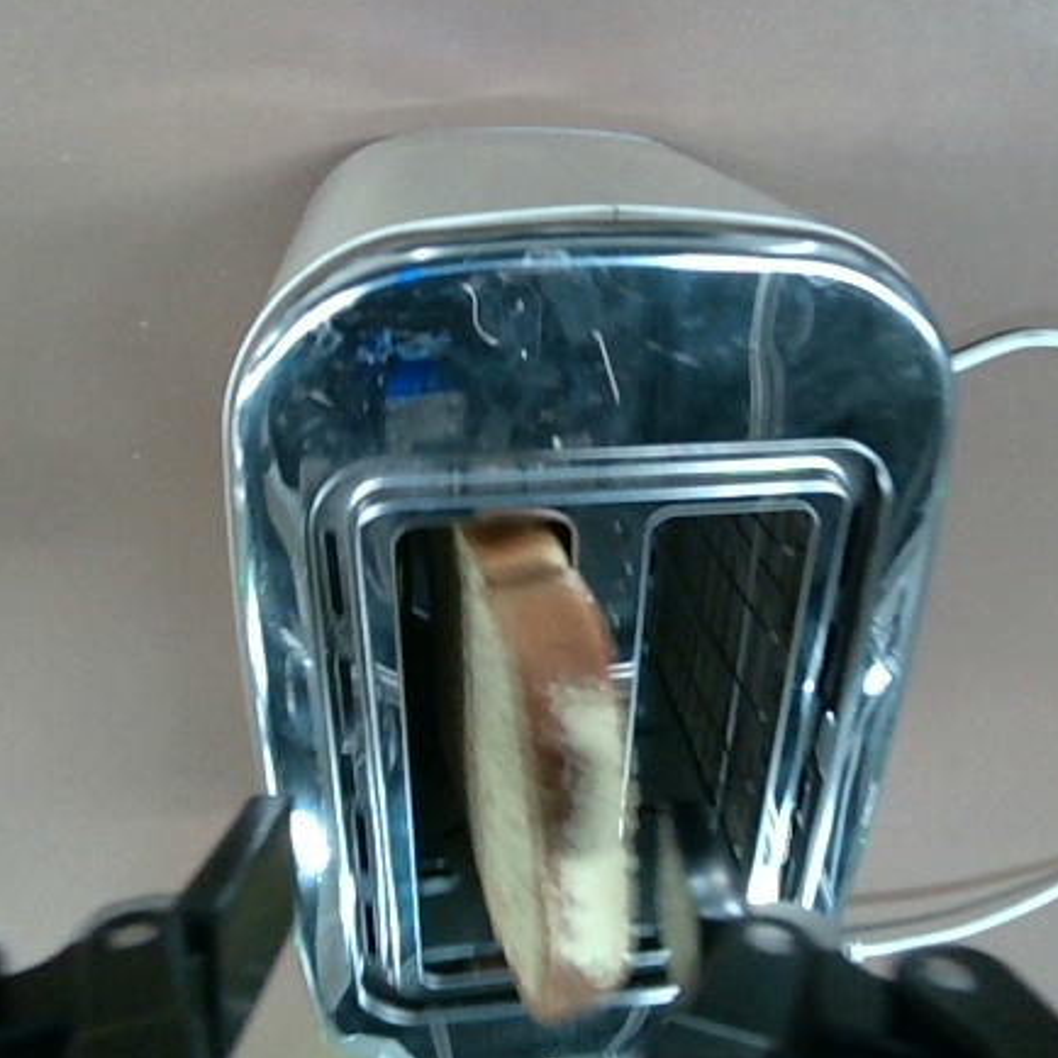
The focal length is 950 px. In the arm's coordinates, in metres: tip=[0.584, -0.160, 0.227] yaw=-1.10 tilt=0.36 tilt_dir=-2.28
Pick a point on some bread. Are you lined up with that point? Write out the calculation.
Bread: pixel (542, 769)
Going straight down, the gripper lands at: (467, 703)
Gap right in the picture ≈ 0.011 m
Gap up in the picture ≈ 0.007 m, after correcting for the viewing angle (in raw pixels, the point is below the landing spot)
Picture right, in the arm's axes = (cos(yaw), sin(yaw)) = (cos(-1.10), sin(-1.10)) = (0.454, -0.891)
Picture up, in the arm's axes = (-sin(yaw), cos(yaw)) = (0.891, 0.454)
Move = gap right × picture right + gap up × picture up = 0.011 × (0.454, -0.891) + 0.007 × (0.891, 0.454) = (0.011, -0.007) m
Goal = tip + move = (0.584, -0.160) + (0.011, -0.007) = (0.595, -0.167) m
Distance to move = √(0.011² + (-0.007)²) = 0.013 m
Lined up (within 0.02 m)? 0.013 < 0.02, so yes
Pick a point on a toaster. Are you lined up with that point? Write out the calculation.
Toaster: pixel (593, 401)
Going straight down, the gripper lands at: (467, 703)
Gap right in the picture ≈ 0.027 m
Gap up in the picture ≈ 0.064 m
Picture right, in the arm's axes = (cos(yaw), sin(yaw)) = (cos(-1.10), sin(-1.10)) = (0.454, -0.891)
Picture up, in the arm's axes = (-sin(yaw), cos(yaw)) = (0.891, 0.454)
Move = gap right × picture right + gap up × picture up = 0.027 × (0.454, -0.891) + 0.064 × (0.891, 0.454) = (0.069, 0.005) m
Goal = tip + move = (0.584, -0.160) + (0.069, 0.005) = (0.653, -0.155) m
Distance to move = √(0.069² + 0.005²) = 0.069 m
Lined up (within 0.02 m)? 0.069 ≥ 0.02, so no
